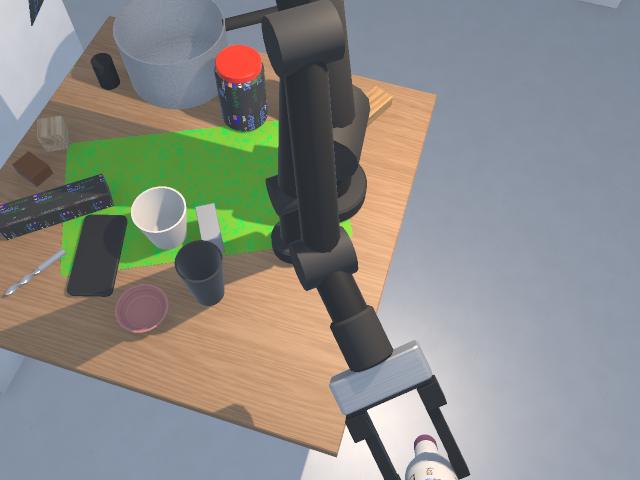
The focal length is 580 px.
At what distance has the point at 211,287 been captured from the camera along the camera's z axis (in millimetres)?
849

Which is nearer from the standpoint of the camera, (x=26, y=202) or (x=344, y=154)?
(x=344, y=154)

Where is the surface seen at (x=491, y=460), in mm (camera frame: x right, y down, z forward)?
(406, 522, 1386)

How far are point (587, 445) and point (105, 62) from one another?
136.6cm

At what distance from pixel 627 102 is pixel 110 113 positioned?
1.66 m

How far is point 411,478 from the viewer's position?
2.092ft

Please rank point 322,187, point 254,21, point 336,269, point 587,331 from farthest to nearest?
point 587,331, point 254,21, point 336,269, point 322,187

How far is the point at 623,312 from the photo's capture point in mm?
1578

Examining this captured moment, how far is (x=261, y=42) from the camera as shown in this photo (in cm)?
204.1

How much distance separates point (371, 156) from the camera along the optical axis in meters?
1.06

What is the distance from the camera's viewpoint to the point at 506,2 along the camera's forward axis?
7.126ft

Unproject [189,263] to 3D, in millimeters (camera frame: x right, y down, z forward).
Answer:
(-195, 35, 875)

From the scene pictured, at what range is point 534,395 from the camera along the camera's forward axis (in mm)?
1463

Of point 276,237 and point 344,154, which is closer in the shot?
point 344,154

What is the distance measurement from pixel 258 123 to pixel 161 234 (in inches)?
11.85

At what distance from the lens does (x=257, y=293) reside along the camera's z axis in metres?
0.93

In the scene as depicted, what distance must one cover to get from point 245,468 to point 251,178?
72.3 centimetres
